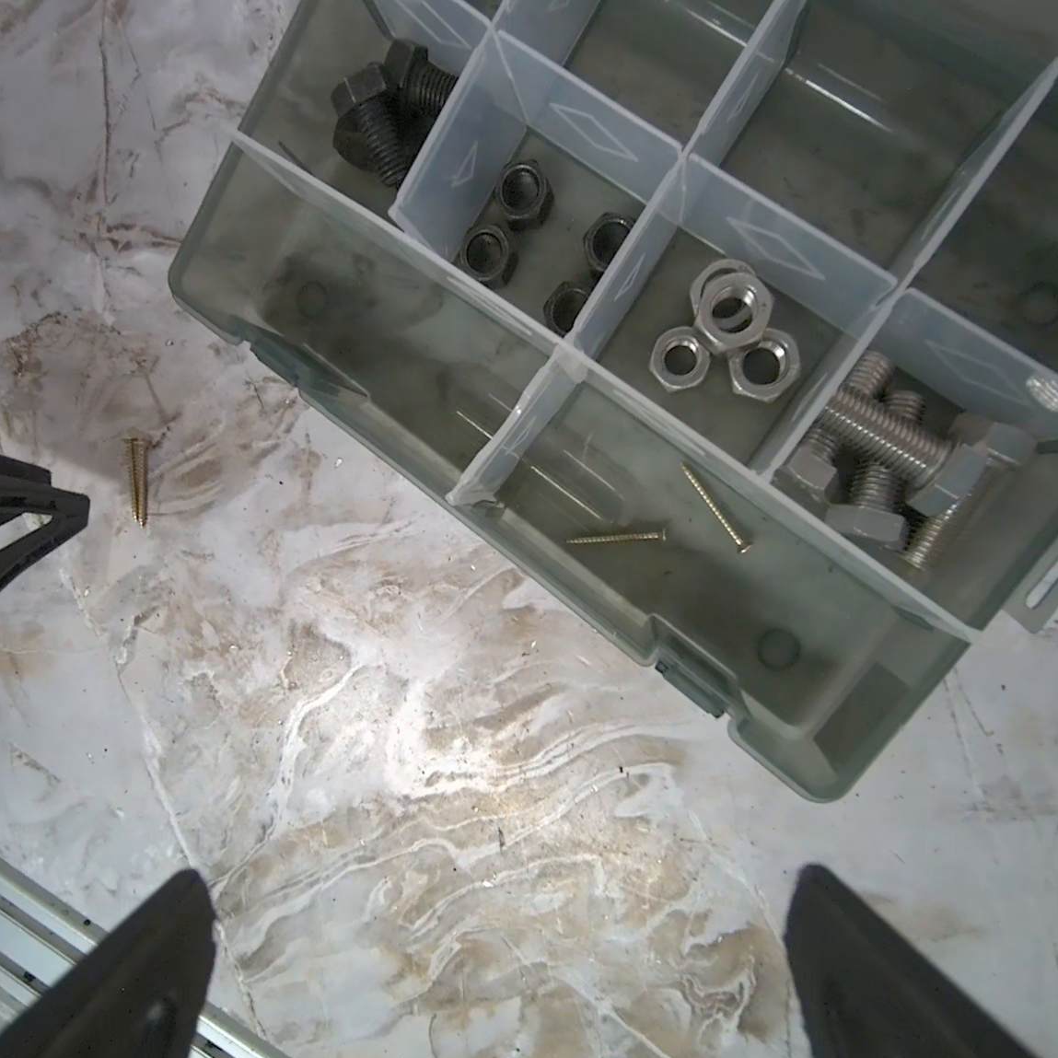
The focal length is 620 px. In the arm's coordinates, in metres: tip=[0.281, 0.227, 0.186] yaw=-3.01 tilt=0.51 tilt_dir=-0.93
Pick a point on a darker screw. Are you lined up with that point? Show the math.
Darker screw: at (358, 98)
Going straight down, the gripper lands at: (605, 668)
Gap right in the picture ~ -0.082 m
Gap up in the picture ~ 0.199 m
Picture right, in the arm's axes = (cos(yaw), sin(yaw)) = (cos(-3.01), sin(-3.01)) = (-0.991, -0.131)
Picture up, in the arm's axes = (-sin(yaw), cos(yaw)) = (0.131, -0.991)
Move = gap right * picture right + gap up * picture up = -0.082 * (-0.991, -0.131) + 0.199 * (0.131, -0.991) = (0.107, -0.186) m
Target = tip + move = (0.281, 0.227) + (0.107, -0.186) = (0.388, 0.041) m
Length of the move = sqrt(0.107**2 + (-0.186)**2) = 0.215 m
Lined up (within 0.02 m)? 0.215 >= 0.02, so no
